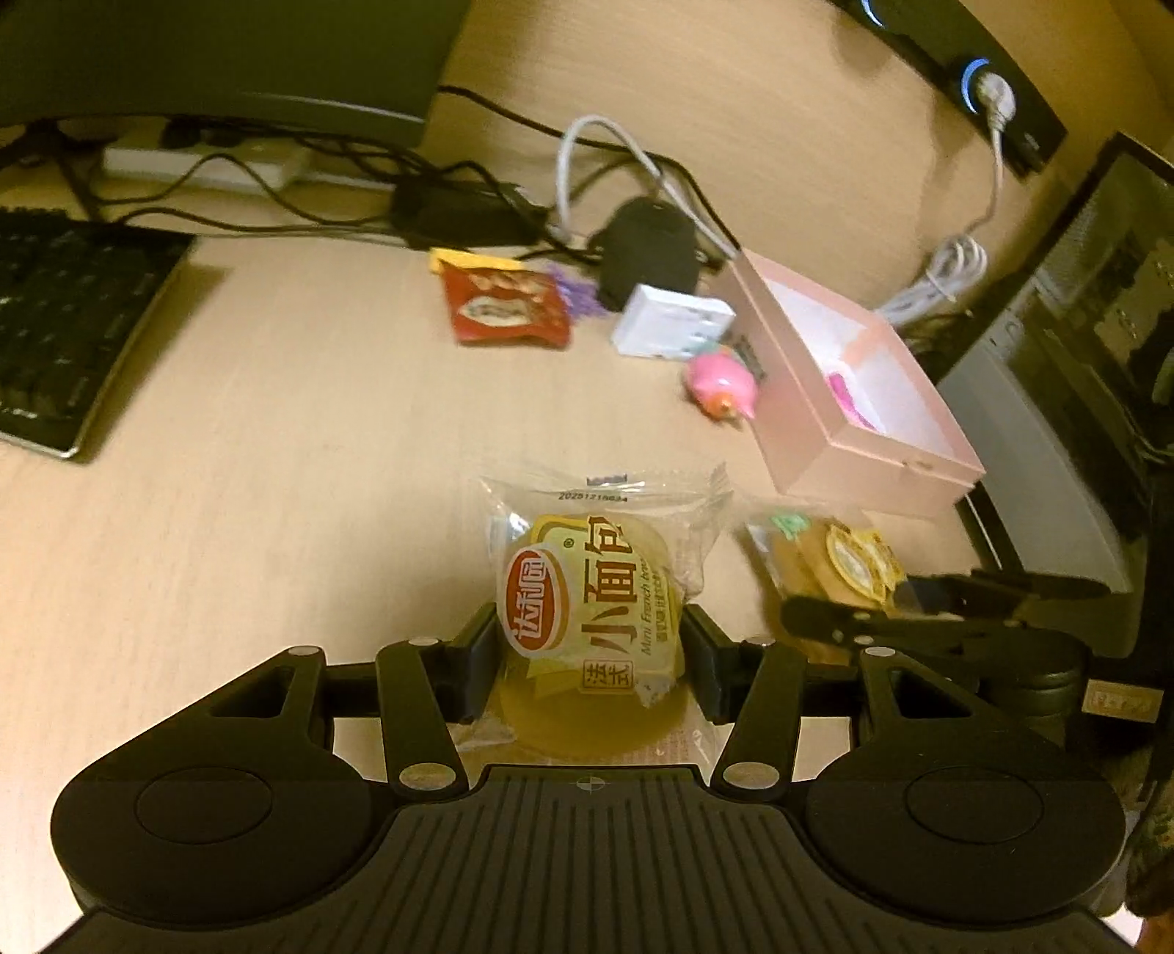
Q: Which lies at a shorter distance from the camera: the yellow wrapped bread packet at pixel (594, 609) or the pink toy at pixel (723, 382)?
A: The yellow wrapped bread packet.
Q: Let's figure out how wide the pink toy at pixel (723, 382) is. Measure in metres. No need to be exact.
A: About 0.05 m.
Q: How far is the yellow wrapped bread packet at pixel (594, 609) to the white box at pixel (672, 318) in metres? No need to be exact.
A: About 0.26 m.
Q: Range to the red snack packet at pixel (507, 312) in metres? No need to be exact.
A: About 0.31 m.
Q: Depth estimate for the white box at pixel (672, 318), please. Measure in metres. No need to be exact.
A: About 0.35 m.
